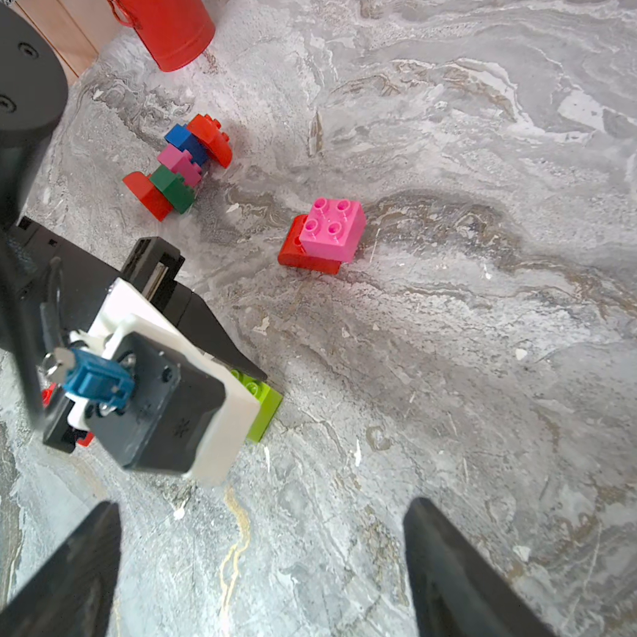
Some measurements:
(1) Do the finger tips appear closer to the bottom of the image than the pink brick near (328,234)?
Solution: Yes.
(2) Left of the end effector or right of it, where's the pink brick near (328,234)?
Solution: Confirmed: right.
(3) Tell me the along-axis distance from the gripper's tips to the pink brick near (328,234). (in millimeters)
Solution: The pink brick near (328,234) is 181 millimeters ahead.
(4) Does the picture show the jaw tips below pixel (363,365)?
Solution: Yes.
